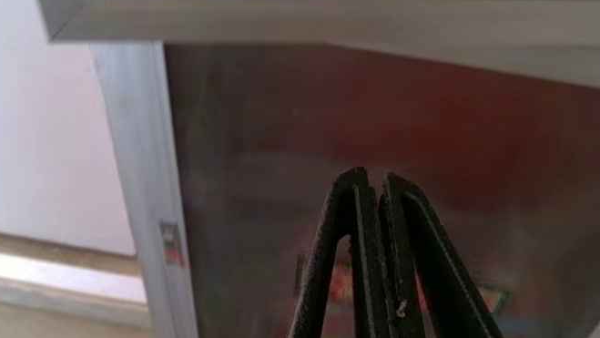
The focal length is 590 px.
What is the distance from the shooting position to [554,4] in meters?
0.365

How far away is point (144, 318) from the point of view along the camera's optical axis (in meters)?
1.210

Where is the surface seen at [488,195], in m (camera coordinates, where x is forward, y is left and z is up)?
(0.577, -0.186, -0.026)

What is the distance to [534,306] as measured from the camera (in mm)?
681

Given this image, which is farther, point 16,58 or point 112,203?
point 112,203

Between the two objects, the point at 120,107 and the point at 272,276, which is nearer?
the point at 120,107

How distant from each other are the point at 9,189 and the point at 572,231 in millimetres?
919

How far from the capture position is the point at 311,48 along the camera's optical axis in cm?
50.8

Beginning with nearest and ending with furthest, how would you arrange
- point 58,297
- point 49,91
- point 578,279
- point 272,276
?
1. point 578,279
2. point 272,276
3. point 49,91
4. point 58,297

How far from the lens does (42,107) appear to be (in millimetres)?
909

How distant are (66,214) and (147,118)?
22.22 inches

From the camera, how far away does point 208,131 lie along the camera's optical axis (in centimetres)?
59.9

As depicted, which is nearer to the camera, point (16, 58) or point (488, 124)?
point (488, 124)

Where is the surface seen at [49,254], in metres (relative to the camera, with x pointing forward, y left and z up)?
(1.150, 0.481, -0.165)

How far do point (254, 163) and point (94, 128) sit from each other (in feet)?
1.344

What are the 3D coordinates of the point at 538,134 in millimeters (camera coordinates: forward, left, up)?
(519, -212, 31)

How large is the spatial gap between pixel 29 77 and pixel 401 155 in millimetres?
586

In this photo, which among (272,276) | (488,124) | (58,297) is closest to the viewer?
(488,124)

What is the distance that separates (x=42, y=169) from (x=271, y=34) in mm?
771

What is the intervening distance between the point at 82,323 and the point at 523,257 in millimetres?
960

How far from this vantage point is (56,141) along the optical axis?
95.3 centimetres

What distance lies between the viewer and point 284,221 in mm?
668

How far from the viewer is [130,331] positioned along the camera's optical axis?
4.067 ft
